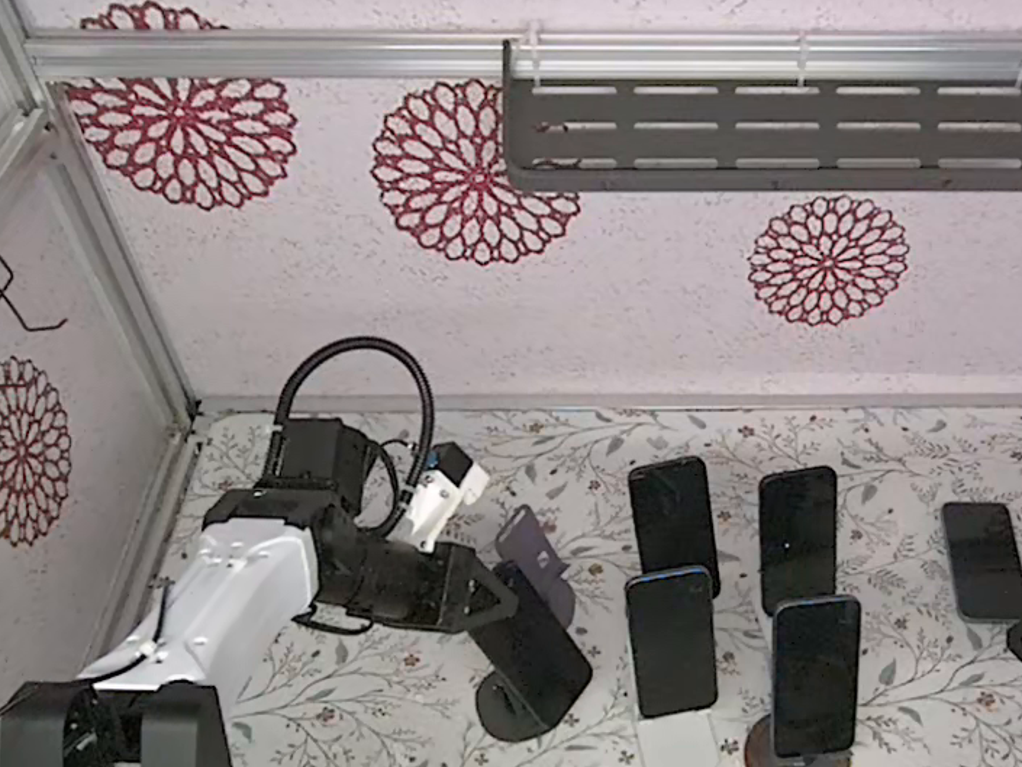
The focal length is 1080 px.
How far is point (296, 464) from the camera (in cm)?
75.9
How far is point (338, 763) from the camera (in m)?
0.958
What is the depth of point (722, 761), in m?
0.957
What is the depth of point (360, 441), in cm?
79.6
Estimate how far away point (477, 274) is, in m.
1.149
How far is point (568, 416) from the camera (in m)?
1.235
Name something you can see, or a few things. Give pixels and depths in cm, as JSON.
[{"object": "front middle blue phone", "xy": [671, 614], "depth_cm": 88.0}, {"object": "white front middle stand", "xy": [680, 747], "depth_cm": 95.8}]
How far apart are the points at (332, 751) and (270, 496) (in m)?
0.352
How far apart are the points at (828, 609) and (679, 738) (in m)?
0.204
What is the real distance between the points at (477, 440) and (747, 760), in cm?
48.4
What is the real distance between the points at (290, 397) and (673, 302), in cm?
51.6
